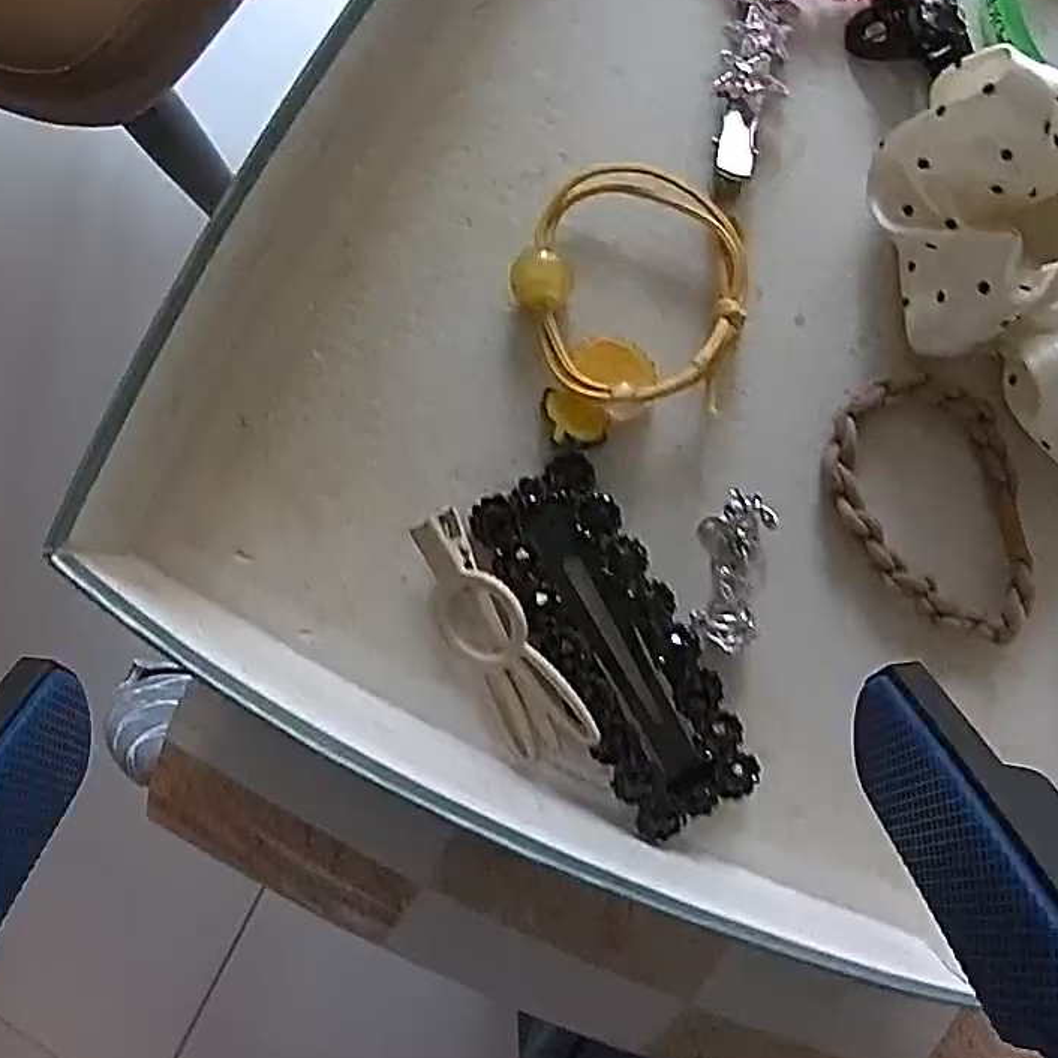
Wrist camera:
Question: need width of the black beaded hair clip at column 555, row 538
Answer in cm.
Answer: It measures about 2.6 cm.

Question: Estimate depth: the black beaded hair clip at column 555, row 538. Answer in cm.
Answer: I'd say 18.5 cm.

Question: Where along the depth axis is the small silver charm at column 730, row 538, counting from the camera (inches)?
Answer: Close to 7.2 in.

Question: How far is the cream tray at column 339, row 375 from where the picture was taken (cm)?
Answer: About 19.7 cm from the camera.

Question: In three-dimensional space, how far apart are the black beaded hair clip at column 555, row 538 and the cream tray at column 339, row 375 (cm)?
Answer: About 5.7 cm.

